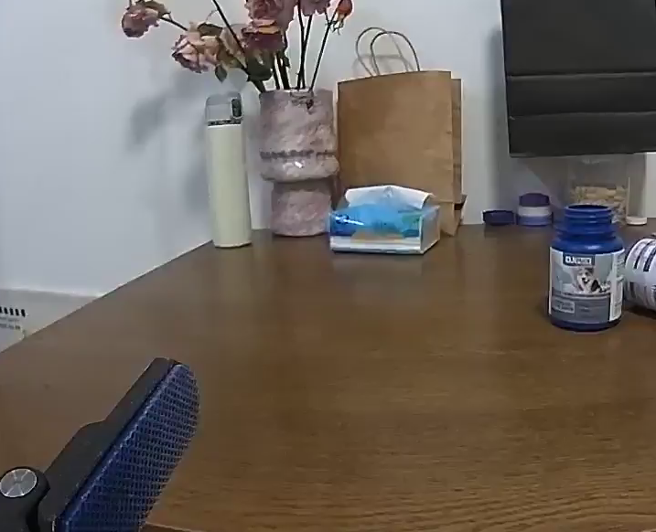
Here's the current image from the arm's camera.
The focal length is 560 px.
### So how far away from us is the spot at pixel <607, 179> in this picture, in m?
0.834

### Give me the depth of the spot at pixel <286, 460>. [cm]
29.7

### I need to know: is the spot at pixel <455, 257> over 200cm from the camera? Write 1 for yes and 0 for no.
0

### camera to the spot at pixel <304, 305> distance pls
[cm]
56.3

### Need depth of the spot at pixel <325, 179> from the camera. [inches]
35.8

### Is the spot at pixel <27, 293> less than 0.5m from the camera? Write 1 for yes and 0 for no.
0

